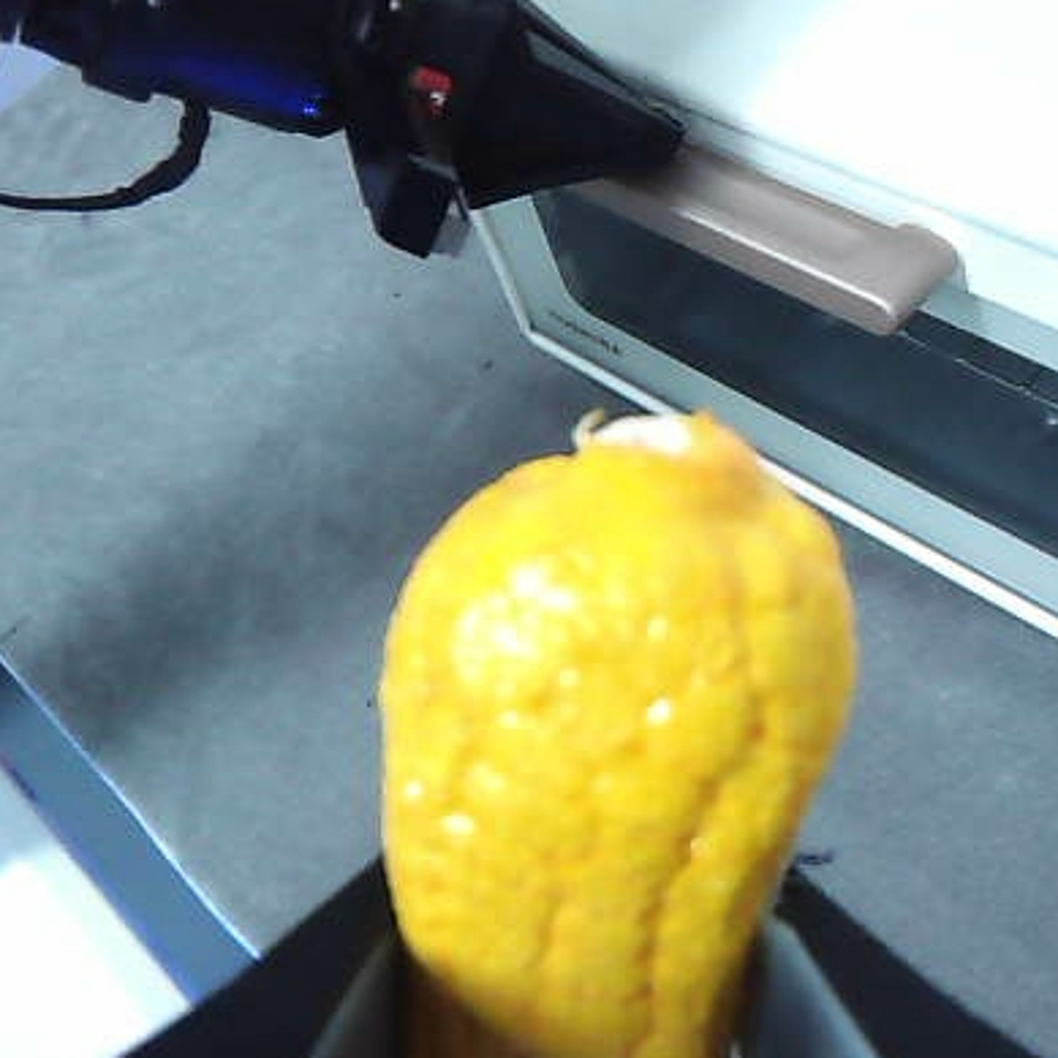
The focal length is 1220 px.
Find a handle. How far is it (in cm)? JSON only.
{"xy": [860, 267], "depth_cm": 29.7}
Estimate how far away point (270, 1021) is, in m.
0.090
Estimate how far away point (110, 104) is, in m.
0.734
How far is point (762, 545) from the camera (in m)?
0.093
